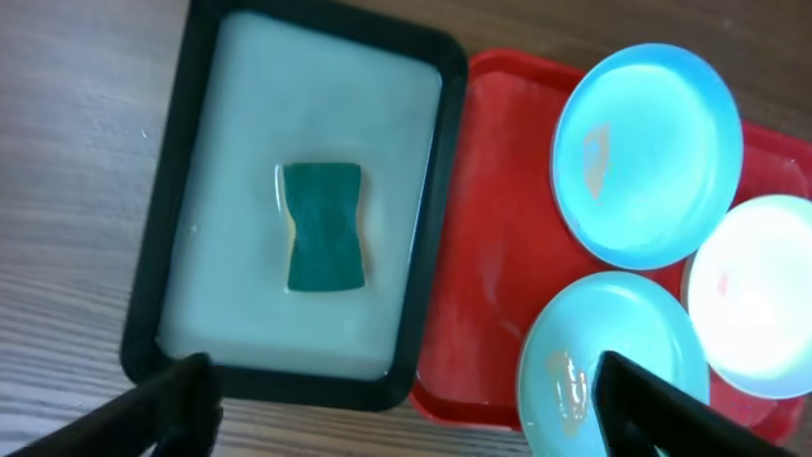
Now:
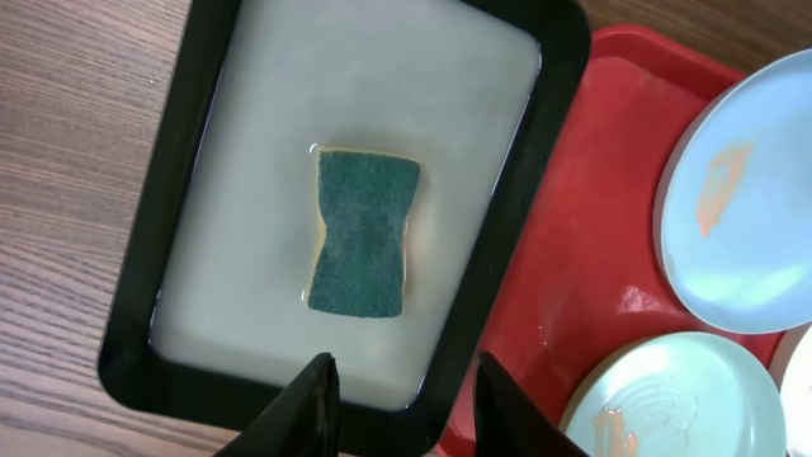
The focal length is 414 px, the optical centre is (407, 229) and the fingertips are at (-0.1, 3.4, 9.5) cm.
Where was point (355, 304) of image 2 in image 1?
[326, 281]
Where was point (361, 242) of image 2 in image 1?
[323, 230]
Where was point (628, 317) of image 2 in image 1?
[553, 272]
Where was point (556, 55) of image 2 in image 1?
[449, 73]
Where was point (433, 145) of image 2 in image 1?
[369, 153]
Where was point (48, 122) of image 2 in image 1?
[64, 175]
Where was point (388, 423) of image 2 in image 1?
[370, 387]
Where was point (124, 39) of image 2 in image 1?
[121, 106]
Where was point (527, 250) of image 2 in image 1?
[459, 225]
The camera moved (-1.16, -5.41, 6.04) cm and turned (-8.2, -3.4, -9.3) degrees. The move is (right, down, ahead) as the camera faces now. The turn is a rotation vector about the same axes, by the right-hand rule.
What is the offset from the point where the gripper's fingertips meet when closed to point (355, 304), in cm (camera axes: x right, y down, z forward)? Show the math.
Match in image 1: (326, 281)
Lens distortion: small
Corrected for the turn = (326, 281) rotated by (8.2, 3.4, 9.3) degrees = (349, 210)
Parallax in y = 210 − 304 = -94 px
Pixels from centre = 210 − 229 = -19 px
Depth = (focal length × move down − pixels from centre × move ahead) / parallax = (414 × (-5.41) − (-19) × 6.04) / (-94) = (-2239.74 − (-114.76)) / (-94) = -2124.98 / (-94) = 22.6 cm
Right of the camera = (x − centre x) × depth / focal length = (355 − 407) × 22.6 / 414 = -2.8 cm
Down from the camera = (y − centre y) × depth / focal length = (304 − 229) × 22.6 / 414 = 4.1 cm
Offset = (right, down, depth) − fingertips = (-2.8, 4.1, 22.6) − (-0.1, 3.4, 9.5) = (-2.7, 0.7, 13.1) cm
Between the fingers? no
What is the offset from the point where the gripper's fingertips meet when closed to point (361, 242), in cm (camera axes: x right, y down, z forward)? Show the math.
Match in image 1: (323, 230)
Lens distortion: small
Corrected for the turn = (323, 230) rotated by (8.2, 3.4, 9.3) degrees = (353, 159)
Parallax in y = 159 − 242 = -83 px
Pixels from centre = 159 − 229 = -70 px
Depth = (focal length × move down − pixels from centre × move ahead) / parallax = (414 × (-5.41) − (-70) × 6.04) / (-83) = (-2239.74 − (-422.8)) / (-83) = -1816.94 / (-83) = 21.9 cm
Right of the camera = (x − centre x) × depth / focal length = (361 − 407) × 21.9 / 414 = -2.4 cm
Down from the camera = (y − centre y) × depth / focal length = (242 − 229) × 21.9 / 414 = 0.7 cm
Offset = (right, down, depth) − fingertips = (-2.4, 0.7, 21.9) − (-0.1, 3.4, 9.5) = (-2.3, -2.7, 12.4) cm
Between the fingers? no
